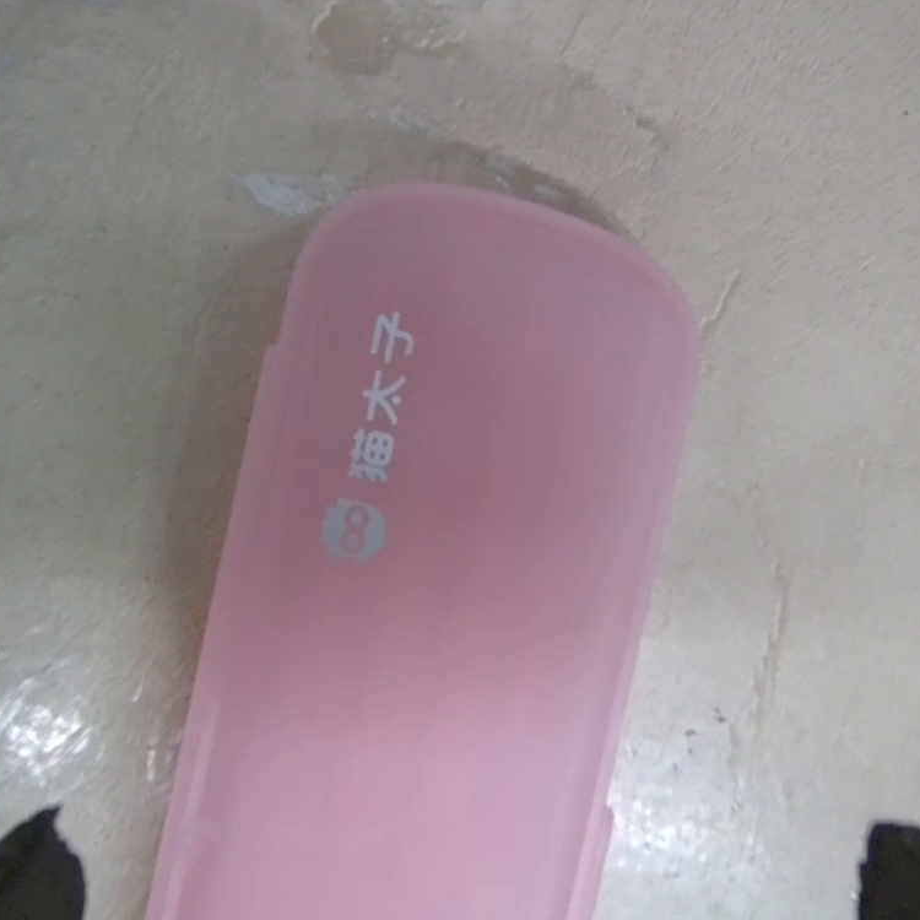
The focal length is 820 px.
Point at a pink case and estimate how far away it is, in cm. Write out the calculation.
Pixel: (388, 826)
Endpoints: (201, 654), (614, 742)
Size in pixels = √((614 - 201)² + (742 - 654)²) = 422 px
Real size ≈ 7.2 cm
Distance = focal length × real size / size in pixels = 820 × 7.2 / 422 = 14.0 cm
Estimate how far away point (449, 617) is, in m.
0.138
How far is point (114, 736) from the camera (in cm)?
14.8
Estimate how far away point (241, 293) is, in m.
0.148
